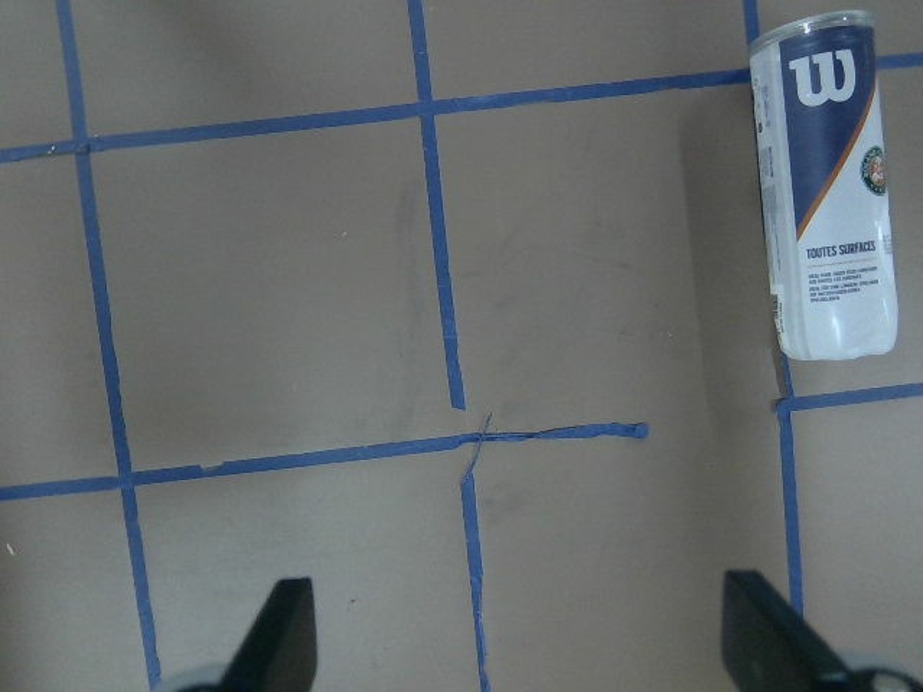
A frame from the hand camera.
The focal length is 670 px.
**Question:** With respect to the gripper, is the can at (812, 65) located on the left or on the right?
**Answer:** Right.

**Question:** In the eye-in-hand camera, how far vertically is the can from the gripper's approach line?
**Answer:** 202 millimeters up.

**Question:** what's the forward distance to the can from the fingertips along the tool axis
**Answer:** 276 millimeters.

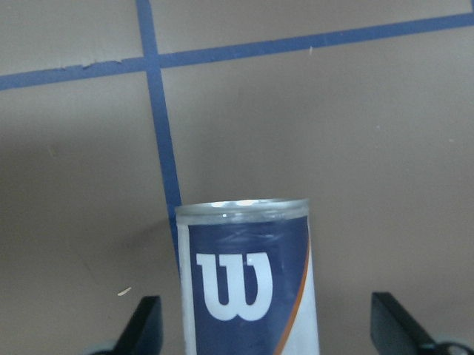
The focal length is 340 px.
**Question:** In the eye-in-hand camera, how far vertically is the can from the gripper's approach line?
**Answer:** 7 millimeters up.

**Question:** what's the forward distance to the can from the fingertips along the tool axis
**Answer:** 49 millimeters.

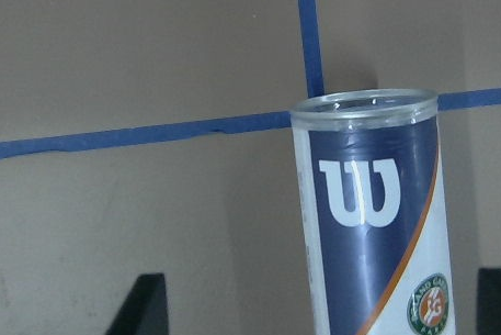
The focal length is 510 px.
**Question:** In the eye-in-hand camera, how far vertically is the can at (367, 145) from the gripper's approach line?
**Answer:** 29 millimeters up.

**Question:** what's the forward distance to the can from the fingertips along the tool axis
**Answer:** 67 millimeters.

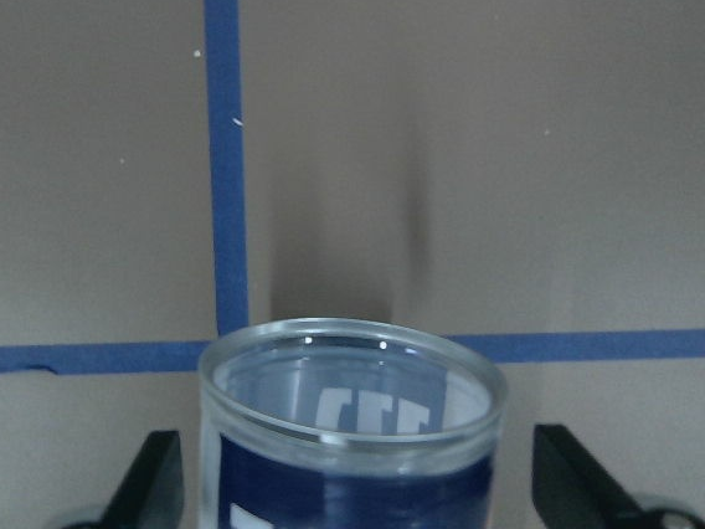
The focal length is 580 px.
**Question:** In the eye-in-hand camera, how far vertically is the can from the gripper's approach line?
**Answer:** 7 millimeters up.

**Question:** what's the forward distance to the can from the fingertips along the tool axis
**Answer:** 21 millimeters.

